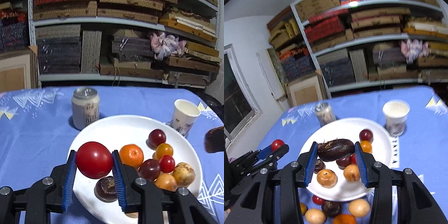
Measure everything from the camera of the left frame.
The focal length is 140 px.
How much jaw opening does the red tomato near (94,160) require? Report lengths in centimeters.
Answer:
About 3.0cm across.
Seen from the camera, which is farther off, the blue patterned cloth near (7,143) or the red tomato near (94,160)?
Answer:
The farther one is the blue patterned cloth.
i need the depth for the white plate near (119,129)
Report lengths in centimeters.
Answer:
Depth: 32.0cm.
Roughly how far is the blue patterned cloth near (7,143) from the red tomato near (94,160) in the actual scene? Report lengths in centimeters.
Answer:
28.3cm or so.
